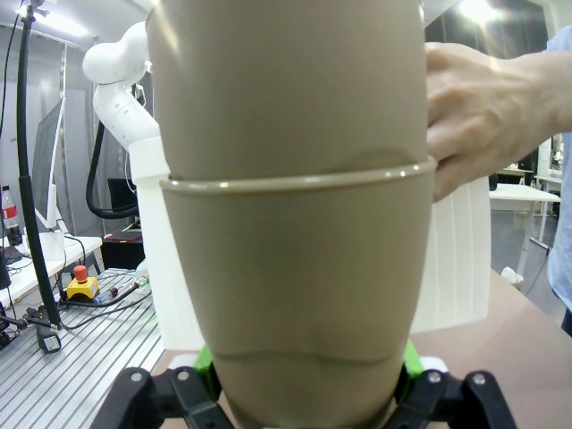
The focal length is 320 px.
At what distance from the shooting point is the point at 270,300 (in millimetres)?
68

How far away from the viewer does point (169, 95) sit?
0.200ft

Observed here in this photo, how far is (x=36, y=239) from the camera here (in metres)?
0.447

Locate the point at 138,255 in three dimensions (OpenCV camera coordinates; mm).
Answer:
(-1056, 224, 2124)

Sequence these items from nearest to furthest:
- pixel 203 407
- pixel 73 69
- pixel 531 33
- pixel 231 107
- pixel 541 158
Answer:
pixel 231 107, pixel 203 407, pixel 73 69, pixel 531 33, pixel 541 158

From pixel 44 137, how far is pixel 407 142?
1155 millimetres

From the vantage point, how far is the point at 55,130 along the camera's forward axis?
2.283ft

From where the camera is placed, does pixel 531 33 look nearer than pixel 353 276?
No

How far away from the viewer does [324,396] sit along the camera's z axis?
80 millimetres

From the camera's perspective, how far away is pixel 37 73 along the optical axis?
7.073 ft

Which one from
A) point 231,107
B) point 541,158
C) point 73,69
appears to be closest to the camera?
point 231,107

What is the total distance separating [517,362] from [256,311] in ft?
1.369

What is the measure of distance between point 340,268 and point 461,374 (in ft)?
1.180

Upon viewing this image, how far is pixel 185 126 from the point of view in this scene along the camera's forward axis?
0.200 ft

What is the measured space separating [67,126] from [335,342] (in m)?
3.739

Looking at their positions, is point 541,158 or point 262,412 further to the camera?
point 541,158

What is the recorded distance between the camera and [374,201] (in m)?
0.060

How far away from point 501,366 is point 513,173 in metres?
6.525

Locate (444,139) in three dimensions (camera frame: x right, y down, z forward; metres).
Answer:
(0.082, -0.043, 0.148)

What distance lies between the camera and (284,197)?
59 mm

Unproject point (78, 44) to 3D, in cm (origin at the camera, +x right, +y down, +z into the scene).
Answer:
(-231.9, -199.8, 262.7)

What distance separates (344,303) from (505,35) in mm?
7058
